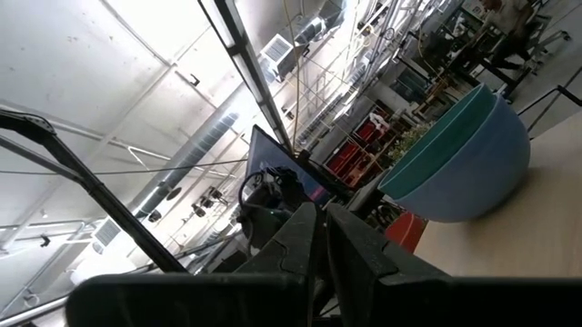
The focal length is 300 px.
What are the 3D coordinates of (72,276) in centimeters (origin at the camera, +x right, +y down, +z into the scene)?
(-273.6, 136.4, 353.6)

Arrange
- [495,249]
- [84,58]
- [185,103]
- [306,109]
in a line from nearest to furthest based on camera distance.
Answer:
[495,249] → [84,58] → [185,103] → [306,109]

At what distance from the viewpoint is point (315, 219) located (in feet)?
0.278

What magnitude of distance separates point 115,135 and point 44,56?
41.96 inches

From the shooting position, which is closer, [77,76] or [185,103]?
[77,76]

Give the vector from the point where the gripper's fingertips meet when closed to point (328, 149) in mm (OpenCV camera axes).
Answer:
(518, -272, 4571)

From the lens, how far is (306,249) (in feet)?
0.218

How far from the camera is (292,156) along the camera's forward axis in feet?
4.130

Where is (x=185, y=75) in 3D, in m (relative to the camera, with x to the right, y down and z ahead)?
(-1.165, -0.952, 3.095)

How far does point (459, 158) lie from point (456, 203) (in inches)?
1.99

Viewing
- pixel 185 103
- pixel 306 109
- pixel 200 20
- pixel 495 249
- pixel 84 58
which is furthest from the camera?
pixel 306 109

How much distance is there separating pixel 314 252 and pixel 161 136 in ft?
12.553

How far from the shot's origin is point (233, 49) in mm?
2478

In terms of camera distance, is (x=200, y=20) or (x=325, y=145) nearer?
(x=200, y=20)

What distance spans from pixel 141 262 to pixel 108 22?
2891 mm

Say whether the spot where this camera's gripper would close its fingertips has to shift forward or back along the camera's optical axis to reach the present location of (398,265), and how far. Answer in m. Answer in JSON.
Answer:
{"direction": "back", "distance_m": 0.050}

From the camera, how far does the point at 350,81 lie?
455.1 centimetres

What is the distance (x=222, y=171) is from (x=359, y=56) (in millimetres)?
2820

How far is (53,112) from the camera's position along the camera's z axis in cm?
226.3

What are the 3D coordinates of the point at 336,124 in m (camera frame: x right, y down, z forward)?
(0.645, -0.646, 4.679)

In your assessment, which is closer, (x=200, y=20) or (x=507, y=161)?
(x=507, y=161)

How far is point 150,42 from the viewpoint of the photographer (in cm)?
250.4

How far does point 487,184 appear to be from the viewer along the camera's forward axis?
25.7 cm

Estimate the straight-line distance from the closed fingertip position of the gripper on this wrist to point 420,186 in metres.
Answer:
0.197

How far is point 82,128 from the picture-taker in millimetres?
2575

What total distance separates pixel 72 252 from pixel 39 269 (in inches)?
15.67

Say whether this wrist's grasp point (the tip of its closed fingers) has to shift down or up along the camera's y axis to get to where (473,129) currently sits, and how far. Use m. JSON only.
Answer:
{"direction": "up", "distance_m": 0.050}
